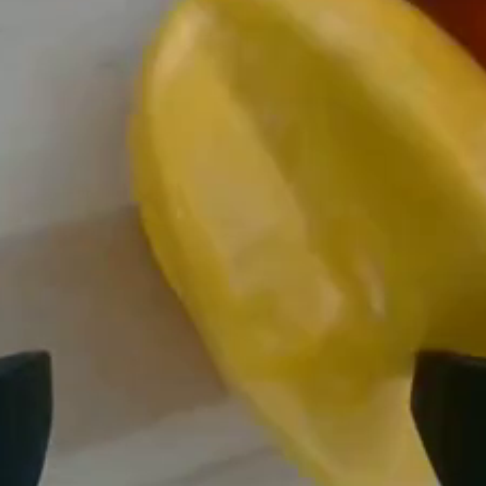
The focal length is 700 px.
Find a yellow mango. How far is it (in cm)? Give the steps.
Pixel: (340, 173)
Edges: (205, 343), (483, 70)
Size in the image = √((483 - 205)² + (343 - 70)²) = 390 px
True size ≈ 6.4 cm
Depth = focal length × true size / size in the image = 700 × 6.4 / 390 = 11.5 cm
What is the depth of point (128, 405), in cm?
15.0
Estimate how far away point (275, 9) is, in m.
0.108
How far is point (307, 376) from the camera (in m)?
0.118
